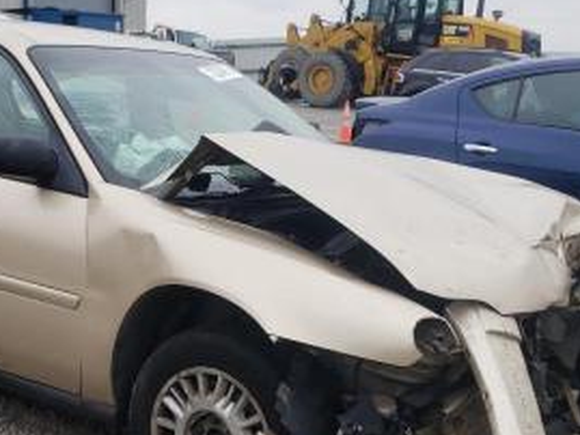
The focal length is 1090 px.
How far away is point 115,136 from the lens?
389 centimetres

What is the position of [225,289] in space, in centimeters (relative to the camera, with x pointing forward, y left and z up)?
(316, 19, -21)

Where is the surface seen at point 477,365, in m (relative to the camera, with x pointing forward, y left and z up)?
(2.87, -0.49, -0.39)

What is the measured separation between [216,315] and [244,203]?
17.1 inches

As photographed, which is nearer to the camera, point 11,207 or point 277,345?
point 277,345

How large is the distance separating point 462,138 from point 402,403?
4.67 m

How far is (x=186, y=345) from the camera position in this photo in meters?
3.25

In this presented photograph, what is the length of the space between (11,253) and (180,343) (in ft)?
2.58

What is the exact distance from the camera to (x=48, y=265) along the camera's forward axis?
142 inches

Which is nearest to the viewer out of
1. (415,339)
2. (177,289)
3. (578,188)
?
(415,339)

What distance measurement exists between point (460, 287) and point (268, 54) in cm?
3987

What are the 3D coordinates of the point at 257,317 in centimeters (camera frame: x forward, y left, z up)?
(304, 9, -28)

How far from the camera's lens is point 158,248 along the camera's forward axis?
336cm

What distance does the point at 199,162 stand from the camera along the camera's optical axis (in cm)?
345

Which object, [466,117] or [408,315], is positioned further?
[466,117]

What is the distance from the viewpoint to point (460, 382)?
299 cm

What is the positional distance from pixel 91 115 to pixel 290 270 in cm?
117

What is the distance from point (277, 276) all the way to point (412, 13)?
2281 cm

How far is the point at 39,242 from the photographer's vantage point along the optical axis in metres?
3.63

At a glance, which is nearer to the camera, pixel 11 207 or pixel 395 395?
pixel 395 395

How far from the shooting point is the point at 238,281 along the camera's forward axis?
316 cm

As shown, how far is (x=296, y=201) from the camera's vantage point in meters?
3.64

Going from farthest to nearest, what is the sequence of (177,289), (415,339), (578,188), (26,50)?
1. (578,188)
2. (26,50)
3. (177,289)
4. (415,339)
